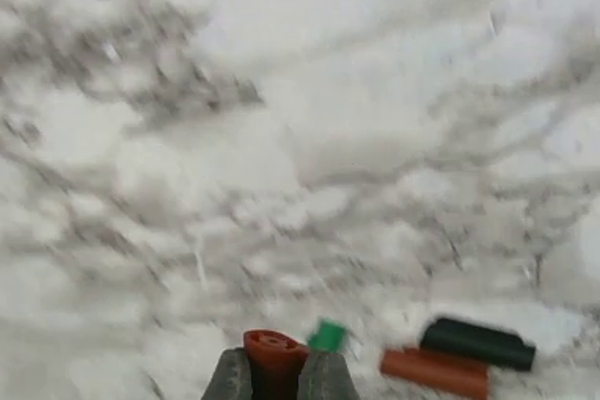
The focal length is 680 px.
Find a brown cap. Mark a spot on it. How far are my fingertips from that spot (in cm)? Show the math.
Where the fingertips would meet: at (287, 366), depth: about 14.9 cm
Brown cap: at (445, 372), depth: about 25.0 cm
Forward = object depth - fingertip depth = 25.0 - 14.9 = 10.1 cm
Right of the fingertips: about 5.3 cm
Down from the fingertips: about 1.5 cm
Straight-line distance = sqrt(forward^2 + right^2 + down^2) = sqrt(10.1^2 + 5.3^2 + 1.5^2) = 11.5 cm
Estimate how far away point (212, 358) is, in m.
0.291
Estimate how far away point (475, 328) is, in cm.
25.1
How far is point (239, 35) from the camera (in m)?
0.314
